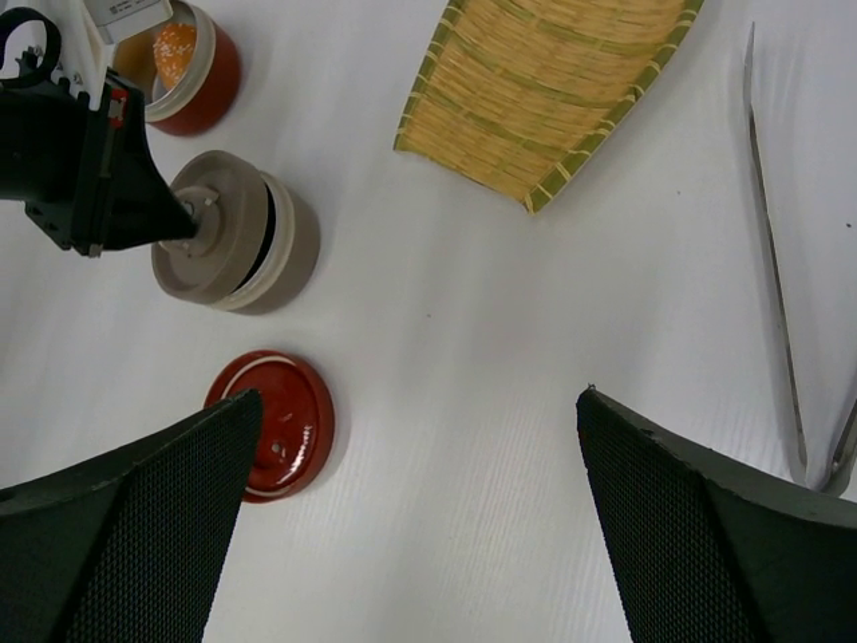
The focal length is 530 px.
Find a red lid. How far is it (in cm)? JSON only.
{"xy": [296, 441], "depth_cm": 39.9}
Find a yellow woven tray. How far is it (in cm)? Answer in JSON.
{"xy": [525, 83], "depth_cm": 37.7}
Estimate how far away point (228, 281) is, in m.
0.377
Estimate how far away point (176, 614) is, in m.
0.100
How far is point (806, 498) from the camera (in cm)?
7.6
